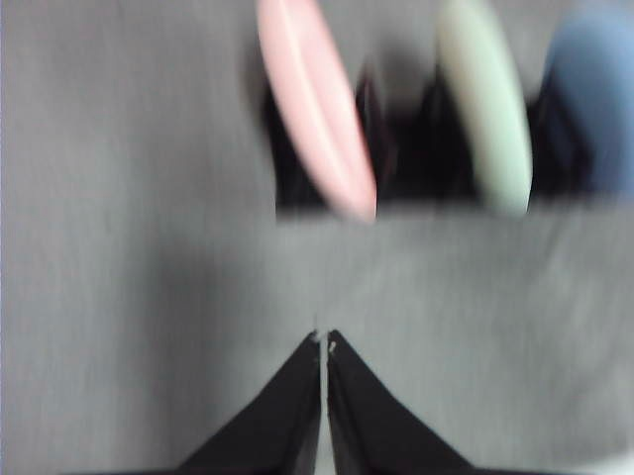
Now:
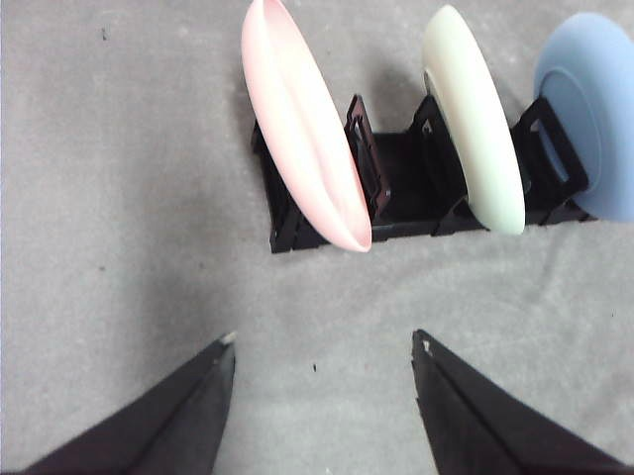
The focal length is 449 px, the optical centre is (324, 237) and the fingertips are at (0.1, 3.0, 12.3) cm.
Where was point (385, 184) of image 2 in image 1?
[393, 152]
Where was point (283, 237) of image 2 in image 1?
[288, 200]
